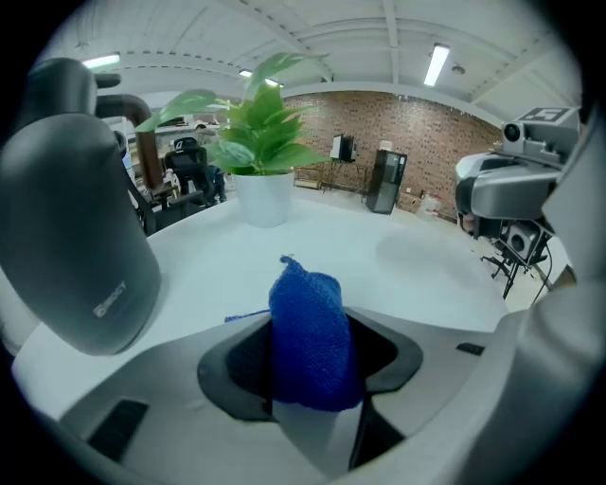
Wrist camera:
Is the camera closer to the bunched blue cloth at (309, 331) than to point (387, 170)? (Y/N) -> Y
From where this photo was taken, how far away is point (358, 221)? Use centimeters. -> Roughly 26.9 centimeters from the viewpoint.
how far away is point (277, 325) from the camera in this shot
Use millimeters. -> Approximately 91 millimeters.
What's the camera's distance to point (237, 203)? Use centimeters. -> Roughly 31.0 centimeters.
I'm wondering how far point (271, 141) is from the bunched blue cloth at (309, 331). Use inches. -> 8.3 inches or so.
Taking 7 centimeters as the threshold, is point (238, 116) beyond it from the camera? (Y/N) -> Y
